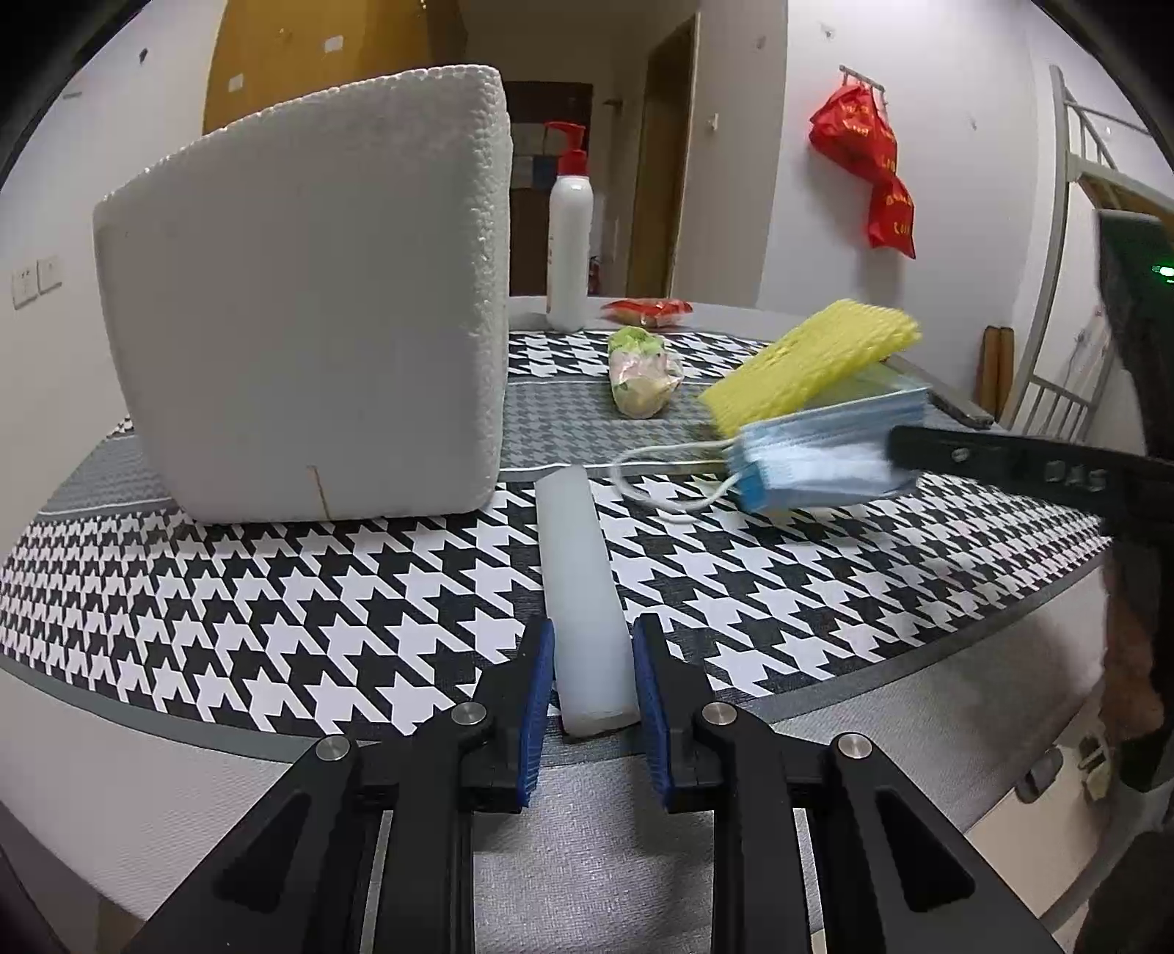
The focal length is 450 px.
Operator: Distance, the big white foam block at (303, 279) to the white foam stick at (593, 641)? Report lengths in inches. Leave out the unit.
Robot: 5.6
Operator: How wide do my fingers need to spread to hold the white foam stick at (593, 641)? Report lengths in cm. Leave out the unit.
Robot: 2.2
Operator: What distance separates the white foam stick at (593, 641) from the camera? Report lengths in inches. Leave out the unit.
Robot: 4.7
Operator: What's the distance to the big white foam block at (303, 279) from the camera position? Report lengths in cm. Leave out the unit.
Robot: 10.7
